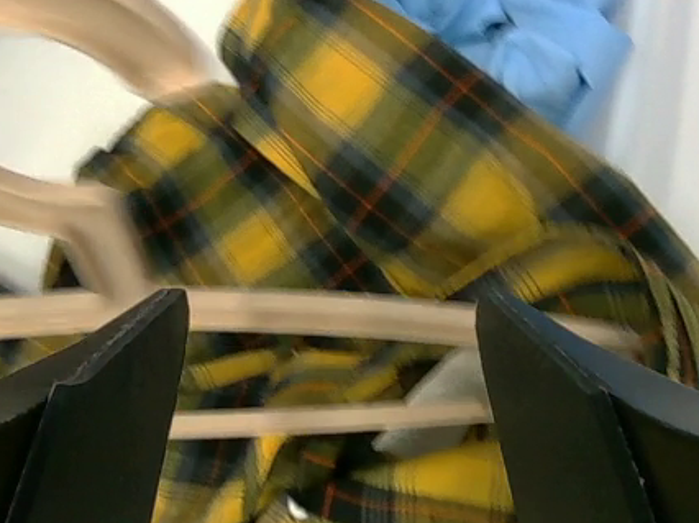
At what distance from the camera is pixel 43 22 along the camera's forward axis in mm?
128

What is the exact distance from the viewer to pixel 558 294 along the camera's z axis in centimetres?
33.2

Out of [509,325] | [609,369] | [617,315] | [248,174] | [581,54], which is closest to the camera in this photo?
[609,369]

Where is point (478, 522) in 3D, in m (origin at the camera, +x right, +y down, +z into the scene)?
(0.063, 0.127, 0.323)

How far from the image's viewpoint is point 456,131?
0.410 metres

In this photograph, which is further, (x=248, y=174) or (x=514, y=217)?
(x=248, y=174)

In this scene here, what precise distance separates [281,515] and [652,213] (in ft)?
0.914

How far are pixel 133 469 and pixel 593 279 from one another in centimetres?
26.8

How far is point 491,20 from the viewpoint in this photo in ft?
1.529

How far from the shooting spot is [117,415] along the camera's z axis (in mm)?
106

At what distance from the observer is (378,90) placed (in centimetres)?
42.3

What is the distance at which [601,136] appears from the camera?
0.416m

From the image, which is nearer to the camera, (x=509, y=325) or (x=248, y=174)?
(x=509, y=325)

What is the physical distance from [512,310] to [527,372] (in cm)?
1.6

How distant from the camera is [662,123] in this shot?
0.528 metres

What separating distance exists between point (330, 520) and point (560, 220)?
0.716 feet

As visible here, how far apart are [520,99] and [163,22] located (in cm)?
32.8

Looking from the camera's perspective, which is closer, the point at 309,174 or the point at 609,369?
the point at 609,369

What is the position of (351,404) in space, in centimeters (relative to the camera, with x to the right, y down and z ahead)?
(0.1, 8.3, 38.0)

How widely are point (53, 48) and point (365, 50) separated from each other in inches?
15.08

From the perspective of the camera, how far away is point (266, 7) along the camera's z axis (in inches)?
18.77

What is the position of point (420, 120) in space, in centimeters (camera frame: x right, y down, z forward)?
(4.7, -9.2, 41.6)

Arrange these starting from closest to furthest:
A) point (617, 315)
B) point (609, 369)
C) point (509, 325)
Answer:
point (609, 369) → point (509, 325) → point (617, 315)
